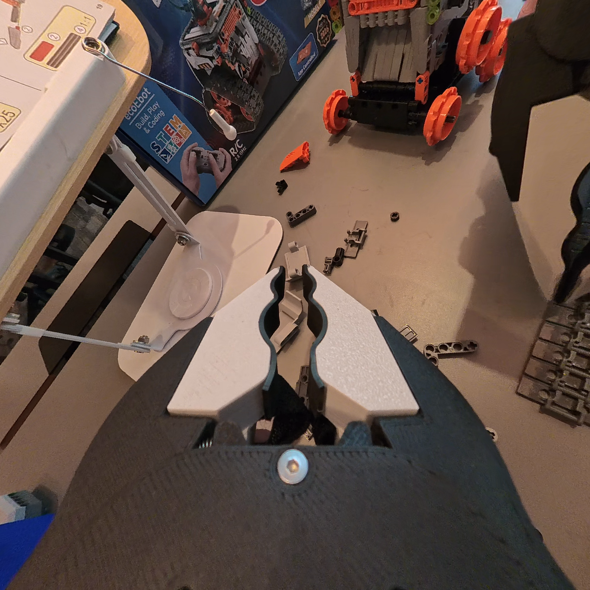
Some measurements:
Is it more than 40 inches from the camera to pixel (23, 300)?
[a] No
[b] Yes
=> b
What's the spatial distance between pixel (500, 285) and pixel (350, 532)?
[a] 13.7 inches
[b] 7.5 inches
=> b
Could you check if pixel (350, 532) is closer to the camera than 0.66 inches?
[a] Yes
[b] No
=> b
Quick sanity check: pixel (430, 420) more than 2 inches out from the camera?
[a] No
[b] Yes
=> b
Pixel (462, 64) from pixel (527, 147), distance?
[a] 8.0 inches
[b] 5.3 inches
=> b
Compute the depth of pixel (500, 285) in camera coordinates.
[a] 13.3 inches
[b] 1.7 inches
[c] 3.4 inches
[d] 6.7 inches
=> d
